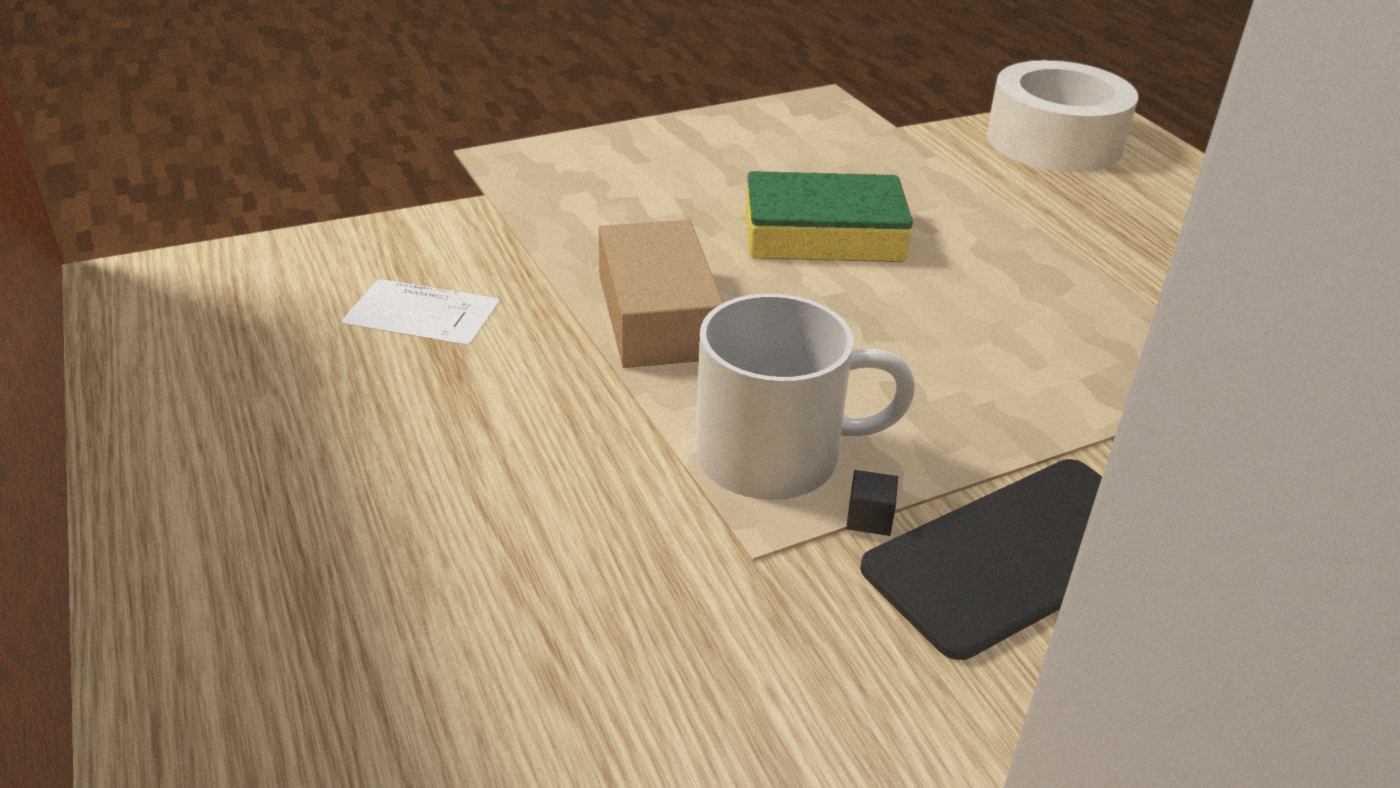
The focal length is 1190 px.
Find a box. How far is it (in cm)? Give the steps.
Location: (656, 290)
Edge pixels: (605, 297), (716, 287)
Size in pixels = sqrt((716 - 605)**2 + (297 - 287)**2) = 111 px
Actual size ~ 6.8 cm
Depth = focal length * actual size / size in pixels = 1190 * 6.8 / 111 = 72.9 cm
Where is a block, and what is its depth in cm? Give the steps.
Location: (872, 502)
Edge pixels: (868, 532), (877, 473)
Size in pixels = sqrt((877 - 868)**2 + (532 - 473)**2) = 60 px
Actual size ~ 3.0 cm
Depth = focal length * actual size / size in pixels = 1190 * 3.0 / 60 = 59.5 cm
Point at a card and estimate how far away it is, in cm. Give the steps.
Location: (421, 311)
Edge pixels: (358, 301), (484, 321)
Size in pixels = sqrt((484 - 358)**2 + (321 - 301)**2) = 128 px
Actual size ~ 8.5 cm
Depth = focal length * actual size / size in pixels = 1190 * 8.5 / 128 = 79.0 cm
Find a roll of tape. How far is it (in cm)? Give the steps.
Location: (1060, 126)
Edge pixels: (993, 103), (1129, 129)
Size in pixels = sqrt((1129 - 993)**2 + (129 - 103)**2) = 138 px
Actual size ~ 10.7 cm
Depth = focal length * actual size / size in pixels = 1190 * 10.7 / 138 = 92.3 cm
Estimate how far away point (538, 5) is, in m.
3.027
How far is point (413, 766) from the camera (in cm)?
49.1
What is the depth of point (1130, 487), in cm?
29.1
